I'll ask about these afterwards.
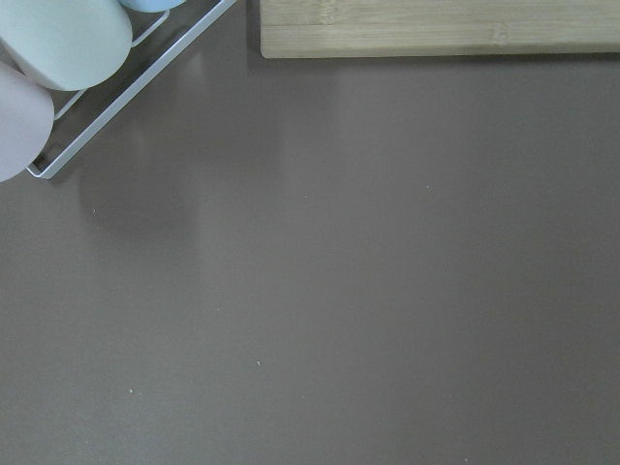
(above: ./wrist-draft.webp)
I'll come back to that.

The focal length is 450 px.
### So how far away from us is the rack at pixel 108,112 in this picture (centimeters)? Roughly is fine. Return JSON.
{"estimate_cm": 37}

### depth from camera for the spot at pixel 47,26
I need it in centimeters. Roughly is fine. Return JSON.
{"estimate_cm": 24}

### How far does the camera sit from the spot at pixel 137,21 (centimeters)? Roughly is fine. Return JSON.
{"estimate_cm": 36}

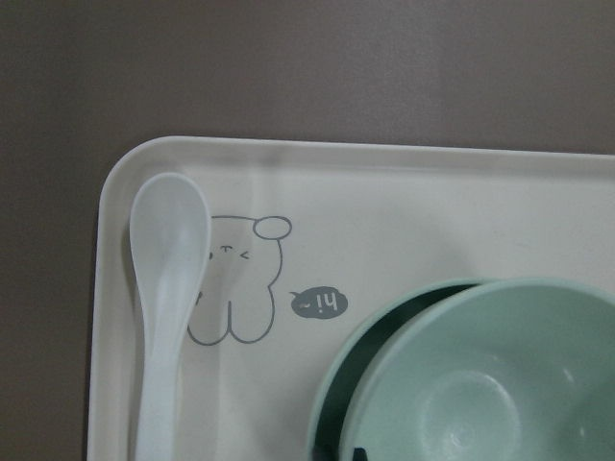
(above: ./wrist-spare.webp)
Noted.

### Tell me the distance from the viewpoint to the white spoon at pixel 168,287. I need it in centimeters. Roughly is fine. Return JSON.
{"estimate_cm": 20}

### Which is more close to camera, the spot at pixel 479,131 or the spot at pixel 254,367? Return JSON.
{"estimate": "spot at pixel 254,367"}

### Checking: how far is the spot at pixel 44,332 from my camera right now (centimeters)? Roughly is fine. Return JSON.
{"estimate_cm": 21}

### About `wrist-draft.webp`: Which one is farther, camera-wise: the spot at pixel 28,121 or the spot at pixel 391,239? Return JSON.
{"estimate": "spot at pixel 391,239"}

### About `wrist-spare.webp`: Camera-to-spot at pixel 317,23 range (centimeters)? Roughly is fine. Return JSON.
{"estimate_cm": 25}

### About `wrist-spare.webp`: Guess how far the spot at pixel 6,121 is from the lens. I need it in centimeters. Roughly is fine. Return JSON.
{"estimate_cm": 21}

